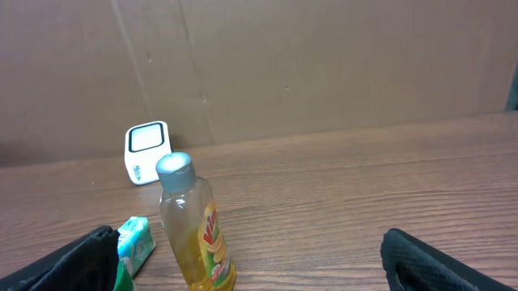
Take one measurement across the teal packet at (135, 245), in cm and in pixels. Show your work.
True size: about 5.8 cm
Edges: (127, 221), (142, 264)
Size in pixels = sqrt((142 - 127)^2 + (264 - 221)^2) = 46 px
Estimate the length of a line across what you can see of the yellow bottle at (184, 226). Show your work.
True size: about 4.8 cm
Edges: (166, 232), (217, 217)
Size in pixels = sqrt((217 - 166)^2 + (232 - 217)^2) = 53 px
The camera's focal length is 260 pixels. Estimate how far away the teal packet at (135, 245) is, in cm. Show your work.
Distance = focal length * true size / size in pixels = 260 * 5.8 / 46 = 32.8 cm
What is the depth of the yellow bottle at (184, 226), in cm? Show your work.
Distance = focal length * true size / size in pixels = 260 * 4.8 / 53 = 23.5 cm
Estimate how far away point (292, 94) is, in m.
0.598
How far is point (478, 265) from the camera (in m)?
0.268
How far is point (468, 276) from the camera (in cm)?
6.1
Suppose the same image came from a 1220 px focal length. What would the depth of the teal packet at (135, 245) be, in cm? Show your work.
Distance = focal length * true size / size in pixels = 1220 * 5.8 / 46 = 153.8 cm
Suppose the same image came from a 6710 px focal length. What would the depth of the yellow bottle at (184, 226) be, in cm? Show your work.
Distance = focal length * true size / size in pixels = 6710 * 4.8 / 53 = 607.7 cm
